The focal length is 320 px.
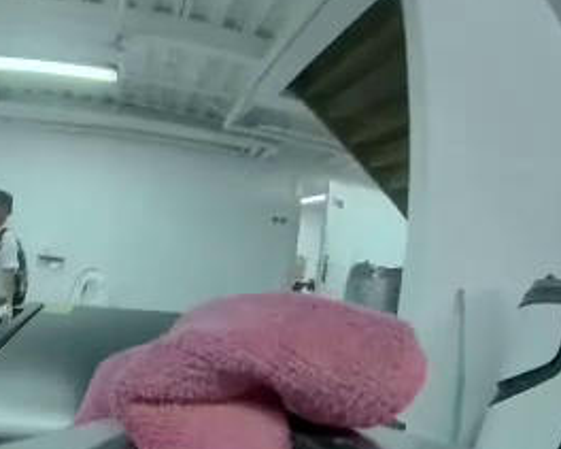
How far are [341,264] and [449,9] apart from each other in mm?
2994

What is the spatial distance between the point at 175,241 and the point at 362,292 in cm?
205.3

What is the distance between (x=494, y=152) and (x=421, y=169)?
1.531 feet

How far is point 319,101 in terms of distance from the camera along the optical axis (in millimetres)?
2648

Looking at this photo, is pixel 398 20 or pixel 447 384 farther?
pixel 398 20

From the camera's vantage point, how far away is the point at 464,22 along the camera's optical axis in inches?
53.03

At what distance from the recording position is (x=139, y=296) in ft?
10.51

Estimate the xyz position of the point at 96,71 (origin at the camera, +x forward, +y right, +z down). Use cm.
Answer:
(196.3, -126.7, -112.8)

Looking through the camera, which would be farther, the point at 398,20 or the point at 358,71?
the point at 358,71

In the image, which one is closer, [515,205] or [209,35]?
[515,205]

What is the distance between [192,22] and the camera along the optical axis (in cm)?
197.9

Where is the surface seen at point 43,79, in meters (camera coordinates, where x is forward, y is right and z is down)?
(2.564, -2.297, -1.517)

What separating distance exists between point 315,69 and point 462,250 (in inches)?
69.42

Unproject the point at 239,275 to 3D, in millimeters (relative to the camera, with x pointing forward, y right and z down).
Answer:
(3735, -482, 601)

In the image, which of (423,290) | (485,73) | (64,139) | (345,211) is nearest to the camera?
(423,290)

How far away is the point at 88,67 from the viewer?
6.257 ft

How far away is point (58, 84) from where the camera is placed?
8.777ft

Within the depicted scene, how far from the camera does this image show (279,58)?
2041mm

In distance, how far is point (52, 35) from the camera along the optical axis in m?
1.78

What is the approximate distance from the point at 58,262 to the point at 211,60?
2.49m

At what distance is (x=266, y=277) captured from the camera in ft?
12.79

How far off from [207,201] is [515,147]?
2.92 meters

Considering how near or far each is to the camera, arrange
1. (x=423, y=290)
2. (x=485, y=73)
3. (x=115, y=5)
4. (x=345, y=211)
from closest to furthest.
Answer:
(x=423, y=290) → (x=485, y=73) → (x=115, y=5) → (x=345, y=211)
